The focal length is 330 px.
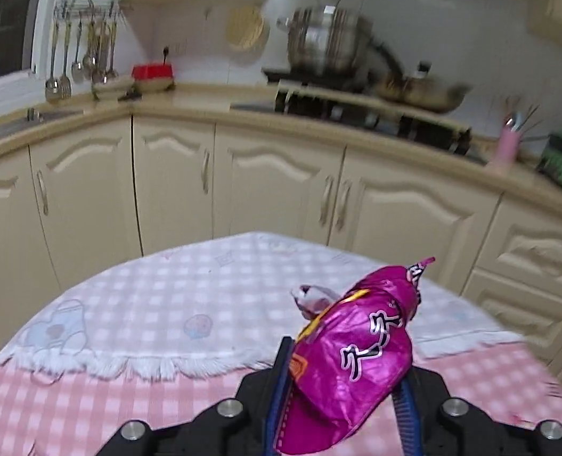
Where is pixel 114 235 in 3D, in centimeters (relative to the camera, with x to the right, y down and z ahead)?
(-66.0, 1.3, 117.7)

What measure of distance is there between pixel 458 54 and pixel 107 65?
1.638 m

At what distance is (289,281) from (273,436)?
11.20 inches

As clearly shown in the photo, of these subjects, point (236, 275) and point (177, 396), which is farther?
point (236, 275)

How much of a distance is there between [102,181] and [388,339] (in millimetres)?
1203

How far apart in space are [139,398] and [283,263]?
0.741 ft

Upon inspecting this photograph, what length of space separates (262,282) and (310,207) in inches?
22.68

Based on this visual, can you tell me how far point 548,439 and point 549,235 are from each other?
2.723 ft

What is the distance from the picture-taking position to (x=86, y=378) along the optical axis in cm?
21.7

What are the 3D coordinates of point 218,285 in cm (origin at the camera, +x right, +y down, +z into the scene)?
(-6.7, 5.9, 33.8)

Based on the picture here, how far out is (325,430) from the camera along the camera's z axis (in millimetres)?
79

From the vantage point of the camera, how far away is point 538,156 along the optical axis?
965 millimetres

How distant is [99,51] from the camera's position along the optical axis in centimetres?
131.2

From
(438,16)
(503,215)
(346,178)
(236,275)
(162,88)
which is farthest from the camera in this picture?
(162,88)

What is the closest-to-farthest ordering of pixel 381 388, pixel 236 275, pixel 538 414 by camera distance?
1. pixel 381 388
2. pixel 538 414
3. pixel 236 275

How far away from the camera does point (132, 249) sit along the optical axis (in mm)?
1290

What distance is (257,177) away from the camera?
94.7 centimetres

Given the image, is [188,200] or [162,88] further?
[162,88]

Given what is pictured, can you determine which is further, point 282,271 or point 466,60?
point 466,60

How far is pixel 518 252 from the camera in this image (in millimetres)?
672

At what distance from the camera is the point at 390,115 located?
933 millimetres

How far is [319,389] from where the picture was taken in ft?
0.268

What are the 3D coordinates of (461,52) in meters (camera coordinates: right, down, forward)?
(0.644, -0.702, 0.988)
